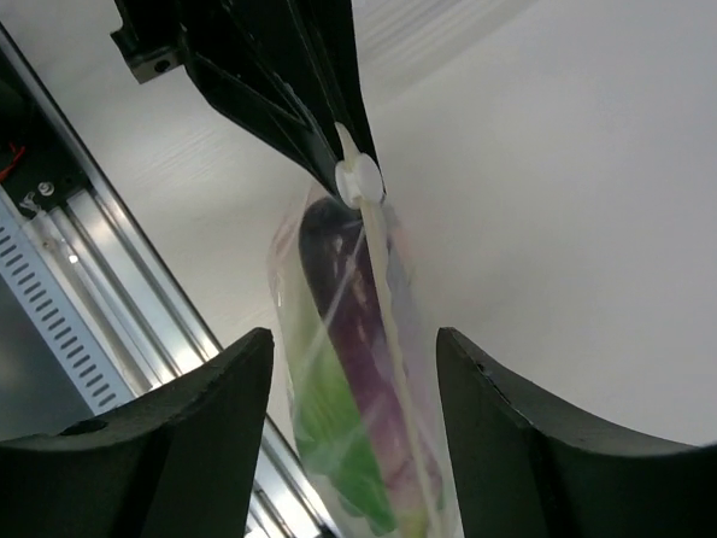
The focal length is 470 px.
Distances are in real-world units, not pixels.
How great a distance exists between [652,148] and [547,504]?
54.7 cm

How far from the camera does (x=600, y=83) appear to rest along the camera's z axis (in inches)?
19.77

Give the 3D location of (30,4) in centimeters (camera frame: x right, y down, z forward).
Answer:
(-33.7, -27.2, 48.6)

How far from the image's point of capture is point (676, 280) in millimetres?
483

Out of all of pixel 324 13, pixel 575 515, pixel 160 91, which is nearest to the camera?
pixel 575 515

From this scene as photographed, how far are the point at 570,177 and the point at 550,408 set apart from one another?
45.7cm

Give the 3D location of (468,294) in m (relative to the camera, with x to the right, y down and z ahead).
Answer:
(0.110, 0.026, 0.472)

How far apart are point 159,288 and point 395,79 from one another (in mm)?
320

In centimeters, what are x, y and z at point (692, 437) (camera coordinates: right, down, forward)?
(33.8, 17.0, 46.7)

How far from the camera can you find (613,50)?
50.8 centimetres

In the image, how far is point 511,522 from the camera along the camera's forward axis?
3.03 inches

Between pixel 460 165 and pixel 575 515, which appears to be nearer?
pixel 575 515

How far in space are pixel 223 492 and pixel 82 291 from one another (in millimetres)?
434

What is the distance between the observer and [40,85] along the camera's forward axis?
47.7cm

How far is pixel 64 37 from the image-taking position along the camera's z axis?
48.4cm

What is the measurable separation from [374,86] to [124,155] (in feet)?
0.861

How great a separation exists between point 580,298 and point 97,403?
19.13 inches

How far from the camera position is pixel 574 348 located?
47.1cm

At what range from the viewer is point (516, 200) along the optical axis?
19.06 inches

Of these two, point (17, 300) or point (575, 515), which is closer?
point (575, 515)

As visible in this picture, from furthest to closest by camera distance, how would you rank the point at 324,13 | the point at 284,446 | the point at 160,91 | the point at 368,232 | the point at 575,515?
the point at 160,91 → the point at 284,446 → the point at 368,232 → the point at 324,13 → the point at 575,515

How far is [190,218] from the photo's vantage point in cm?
47.0
